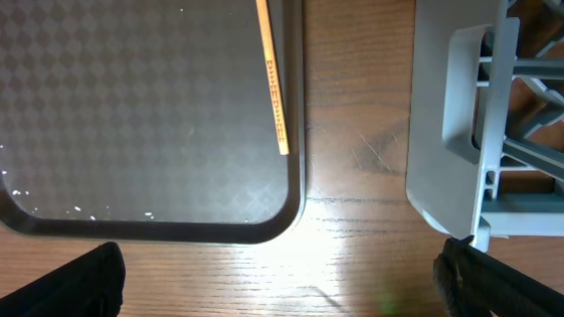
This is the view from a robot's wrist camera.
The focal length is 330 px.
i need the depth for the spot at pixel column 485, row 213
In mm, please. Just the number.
231
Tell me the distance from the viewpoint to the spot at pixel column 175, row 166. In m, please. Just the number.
0.276
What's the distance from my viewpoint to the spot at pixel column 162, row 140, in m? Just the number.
0.271
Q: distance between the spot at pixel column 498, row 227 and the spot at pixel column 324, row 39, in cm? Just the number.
18.1
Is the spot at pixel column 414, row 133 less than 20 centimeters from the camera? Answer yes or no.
No.
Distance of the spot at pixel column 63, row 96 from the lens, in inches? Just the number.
10.6
